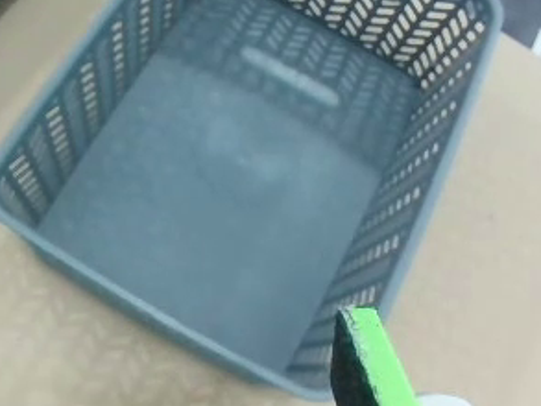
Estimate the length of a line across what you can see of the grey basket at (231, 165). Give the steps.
Physical size ~ 22.1 cm
Edges: (97, 26), (427, 219)
Apparent size = sqrt((427 - 97)**2 + (219 - 26)**2) = 382 px
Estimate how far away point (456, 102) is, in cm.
40.7
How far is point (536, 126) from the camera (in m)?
0.534
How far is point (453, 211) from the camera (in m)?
0.499
